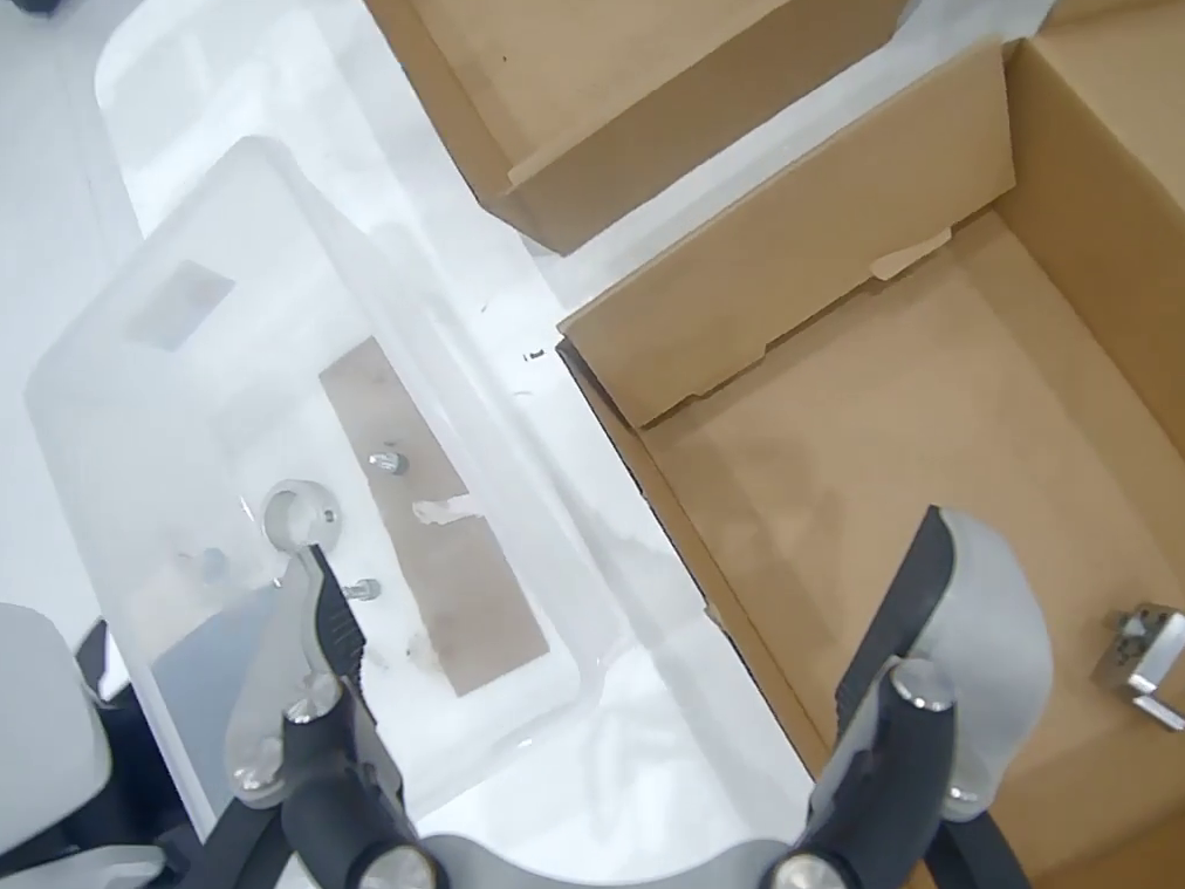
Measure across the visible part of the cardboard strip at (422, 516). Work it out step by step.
Real size ≈ 21.6 cm
Endpoints: (343, 357), (502, 676)
Size in the image = √((502 - 343)² + (676 - 357)²) = 356 px
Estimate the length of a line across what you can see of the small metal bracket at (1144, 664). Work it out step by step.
Real size ≈ 4.4 cm
Endpoints: (1139, 710), (1151, 604)
Size in the image = √((1151 - 1139)² + (710 - 604)²) = 107 px
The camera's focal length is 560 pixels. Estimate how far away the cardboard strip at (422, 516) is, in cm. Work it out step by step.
Distance from the camera = focal length · real size / size in the image = 560 · 21.6 / 356 = 34.0 cm
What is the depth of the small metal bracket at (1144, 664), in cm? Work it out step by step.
Distance from the camera = focal length · real size / size in the image = 560 · 4.4 / 107 = 23.0 cm
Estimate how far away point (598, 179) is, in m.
0.27
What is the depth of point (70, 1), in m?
1.56
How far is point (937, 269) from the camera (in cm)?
26.0
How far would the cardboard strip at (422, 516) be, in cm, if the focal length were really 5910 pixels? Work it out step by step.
Distance from the camera = focal length · real size / size in the image = 5910 · 21.6 / 356 = 358.6 cm
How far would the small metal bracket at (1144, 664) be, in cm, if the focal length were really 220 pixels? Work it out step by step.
Distance from the camera = focal length · real size / size in the image = 220 · 4.4 / 107 = 9.0 cm
